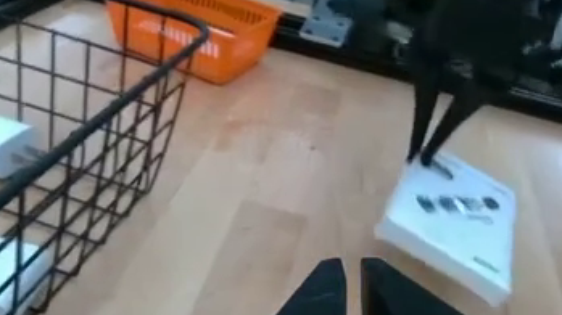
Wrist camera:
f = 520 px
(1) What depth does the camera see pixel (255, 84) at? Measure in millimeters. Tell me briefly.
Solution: Estimated at 521 mm.
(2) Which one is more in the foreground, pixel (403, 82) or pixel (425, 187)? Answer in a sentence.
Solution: The nearer one is pixel (425, 187).
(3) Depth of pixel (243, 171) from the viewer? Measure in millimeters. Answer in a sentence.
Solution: It's 400 mm away.
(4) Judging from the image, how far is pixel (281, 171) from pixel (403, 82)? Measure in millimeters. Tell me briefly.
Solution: Best guess: 244 mm.
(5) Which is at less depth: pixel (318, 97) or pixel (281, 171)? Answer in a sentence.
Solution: Pixel (281, 171) is nearer.
